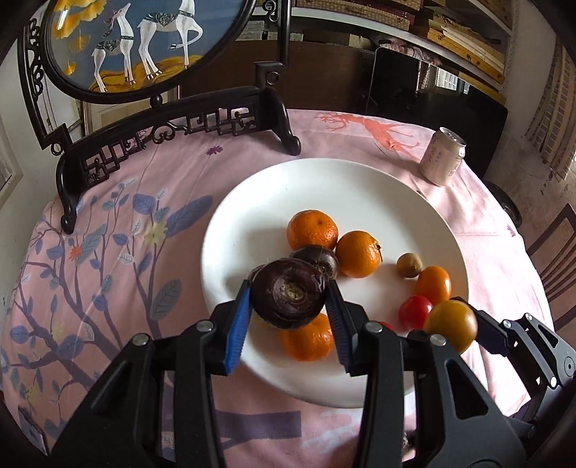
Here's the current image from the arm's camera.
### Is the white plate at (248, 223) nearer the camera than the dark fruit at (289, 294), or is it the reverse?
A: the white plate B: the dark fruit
B

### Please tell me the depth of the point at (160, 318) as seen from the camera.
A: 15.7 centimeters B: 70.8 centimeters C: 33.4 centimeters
A

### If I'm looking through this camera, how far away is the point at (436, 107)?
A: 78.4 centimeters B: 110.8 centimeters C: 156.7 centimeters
C

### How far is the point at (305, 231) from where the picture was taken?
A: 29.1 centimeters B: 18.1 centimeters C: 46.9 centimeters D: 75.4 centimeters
B

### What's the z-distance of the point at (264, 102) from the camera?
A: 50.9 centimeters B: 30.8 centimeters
B

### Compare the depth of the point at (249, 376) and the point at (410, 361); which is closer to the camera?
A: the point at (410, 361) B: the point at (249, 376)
A

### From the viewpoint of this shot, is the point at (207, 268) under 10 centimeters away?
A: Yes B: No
B

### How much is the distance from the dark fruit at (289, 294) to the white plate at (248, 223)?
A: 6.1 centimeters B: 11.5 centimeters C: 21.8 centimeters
B

